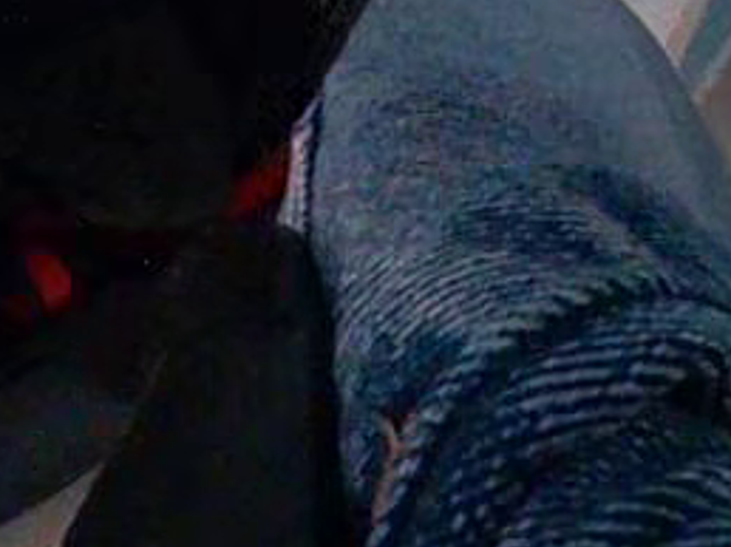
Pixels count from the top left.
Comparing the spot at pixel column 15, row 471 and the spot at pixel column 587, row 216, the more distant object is the spot at pixel column 15, row 471.
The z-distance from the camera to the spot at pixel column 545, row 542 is 6 cm.
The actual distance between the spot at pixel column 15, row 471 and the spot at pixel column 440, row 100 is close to 32 cm.
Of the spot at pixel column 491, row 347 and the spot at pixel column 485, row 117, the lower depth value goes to the spot at pixel column 491, row 347.
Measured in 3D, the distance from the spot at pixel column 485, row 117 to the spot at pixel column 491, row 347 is 3 cm.
